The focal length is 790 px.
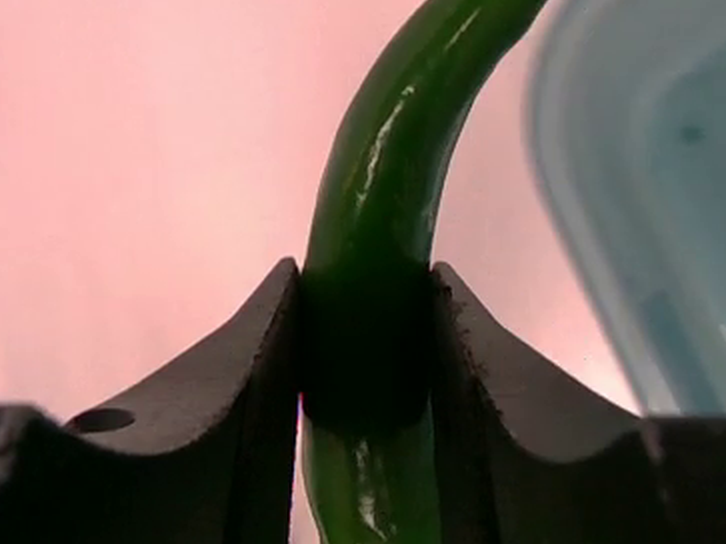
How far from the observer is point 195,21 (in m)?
0.473

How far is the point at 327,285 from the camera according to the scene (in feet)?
0.460

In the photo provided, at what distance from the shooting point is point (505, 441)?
85mm

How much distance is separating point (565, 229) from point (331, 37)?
0.562 feet

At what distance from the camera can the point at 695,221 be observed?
345 millimetres

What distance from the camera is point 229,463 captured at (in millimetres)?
91

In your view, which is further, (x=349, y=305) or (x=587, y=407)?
(x=349, y=305)

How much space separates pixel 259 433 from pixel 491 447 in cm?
3.6

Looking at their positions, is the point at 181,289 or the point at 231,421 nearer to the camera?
the point at 231,421

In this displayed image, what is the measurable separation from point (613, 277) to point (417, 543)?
25.5cm

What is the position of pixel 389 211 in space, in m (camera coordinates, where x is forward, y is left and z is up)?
(0.138, -0.004, 0.011)

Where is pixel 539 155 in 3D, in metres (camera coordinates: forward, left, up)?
(0.383, -0.086, 0.059)

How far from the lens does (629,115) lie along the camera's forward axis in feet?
1.168

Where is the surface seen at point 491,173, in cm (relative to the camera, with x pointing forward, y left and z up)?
(39.9, -6.5, 5.2)

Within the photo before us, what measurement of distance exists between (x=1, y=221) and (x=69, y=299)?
0.263 feet

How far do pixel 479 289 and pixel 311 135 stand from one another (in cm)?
13.0

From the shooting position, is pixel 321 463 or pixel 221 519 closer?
pixel 221 519

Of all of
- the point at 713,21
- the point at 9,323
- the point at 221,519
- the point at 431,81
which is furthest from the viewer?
the point at 9,323

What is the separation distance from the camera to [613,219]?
1.195ft

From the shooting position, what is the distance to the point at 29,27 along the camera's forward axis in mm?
525

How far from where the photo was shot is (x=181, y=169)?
47.3cm

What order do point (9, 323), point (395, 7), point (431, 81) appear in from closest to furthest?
point (431, 81)
point (395, 7)
point (9, 323)

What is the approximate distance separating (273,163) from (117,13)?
159 millimetres
